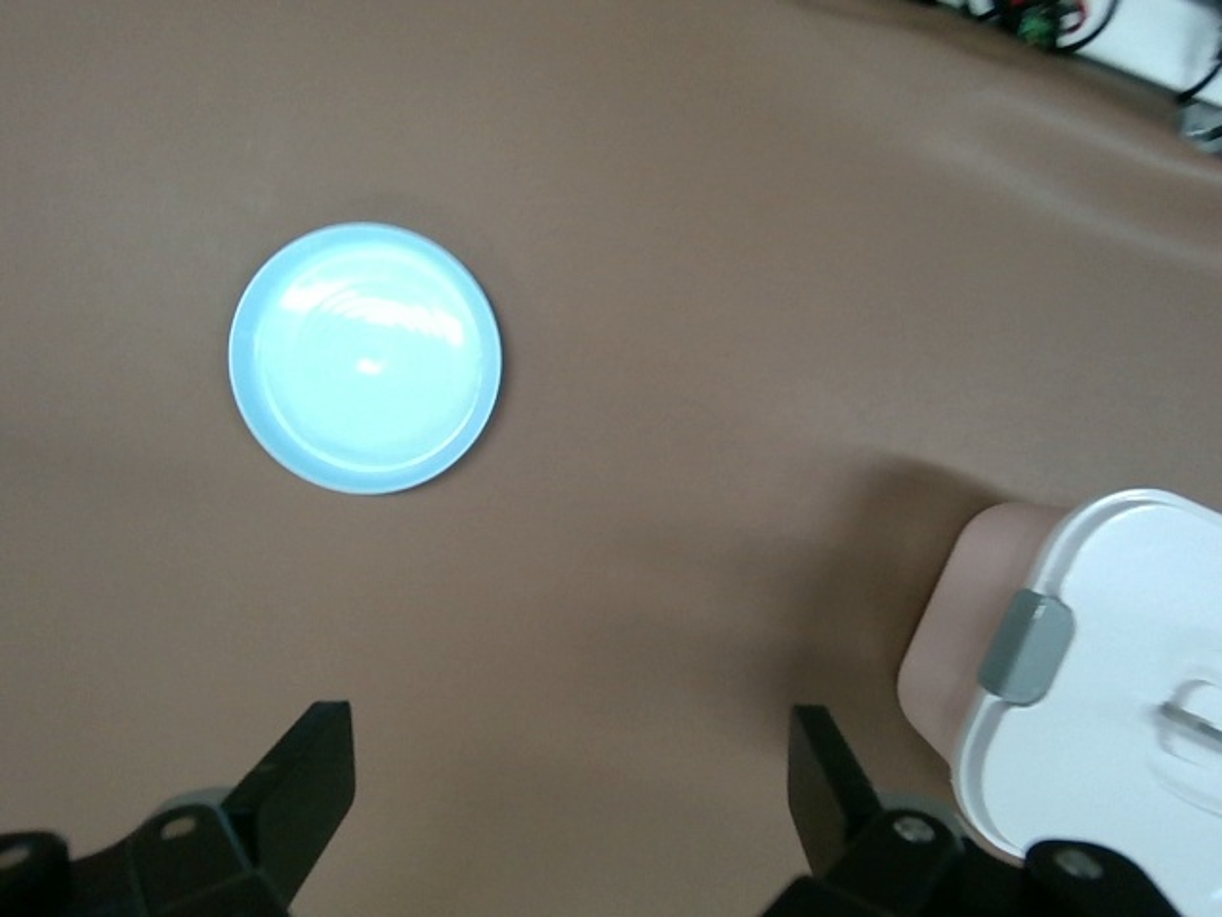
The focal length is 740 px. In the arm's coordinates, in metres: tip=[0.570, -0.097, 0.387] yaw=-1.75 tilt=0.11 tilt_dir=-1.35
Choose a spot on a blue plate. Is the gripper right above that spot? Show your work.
Blue plate: at (363, 339)
Spot straight below the gripper: (550, 528)
Error right in the image ≈ -0.130 m
Error up in the image ≈ 0.139 m
Image right, in the arm's axes = (cos(yaw), sin(yaw)) = (cos(-1.75), sin(-1.75)) = (-0.178, -0.984)
Image up, in the arm's axes = (-sin(yaw), cos(yaw)) = (0.984, -0.178)
Move = error right × image right + error up × image up = -0.130 × (-0.178, -0.984) + 0.139 × (0.984, -0.178) = (0.160, 0.103) m
New position = tip + move = (0.570, -0.097) + (0.160, 0.103) = (0.730, 0.006) m
Distance to move = √(0.160² + 0.103²) = 0.190 m
Lined up (within 0.02 m)? 0.190 ≥ 0.02, so no
